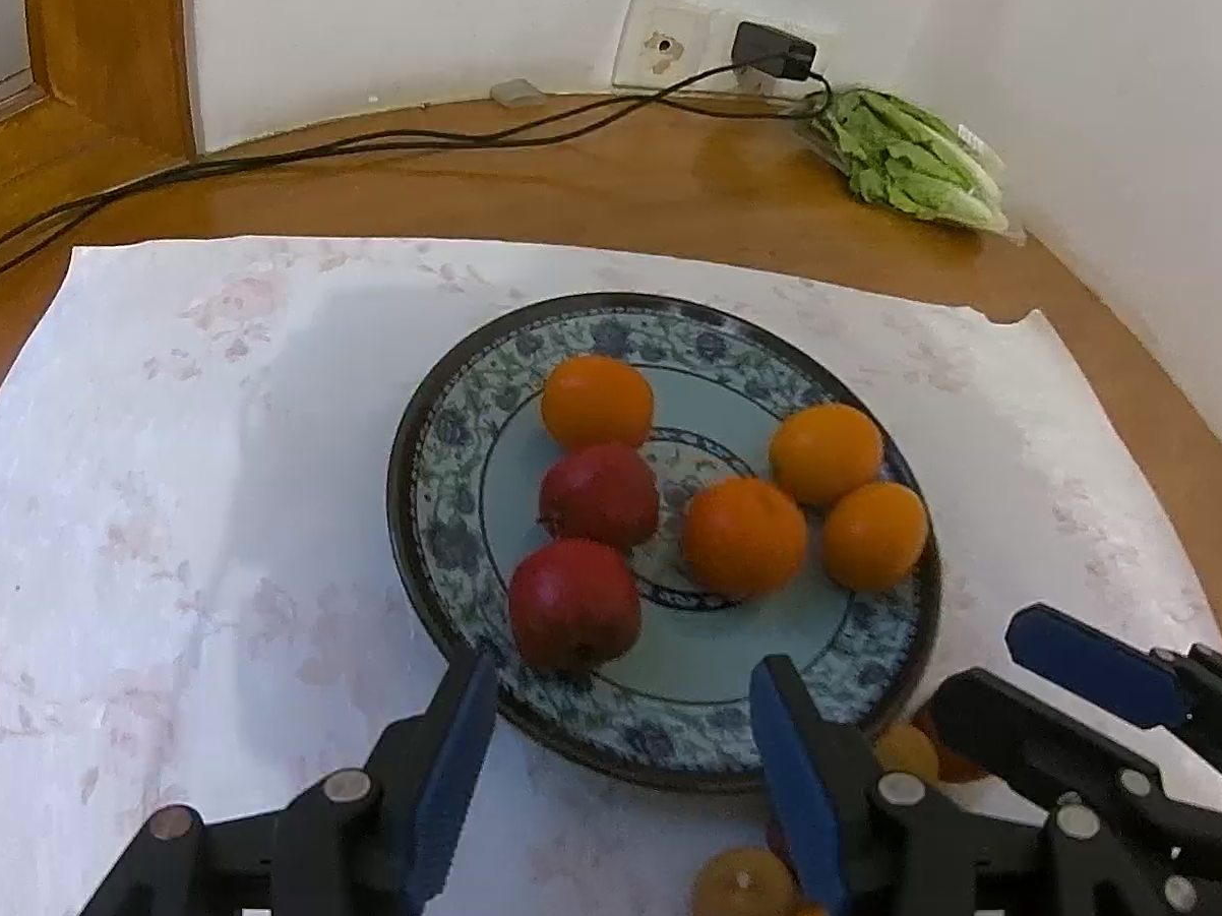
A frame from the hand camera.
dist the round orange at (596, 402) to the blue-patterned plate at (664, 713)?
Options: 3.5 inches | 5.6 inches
3.5 inches
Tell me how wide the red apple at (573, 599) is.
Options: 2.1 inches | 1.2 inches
1.2 inches
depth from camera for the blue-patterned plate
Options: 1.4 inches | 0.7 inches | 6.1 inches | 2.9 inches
6.1 inches
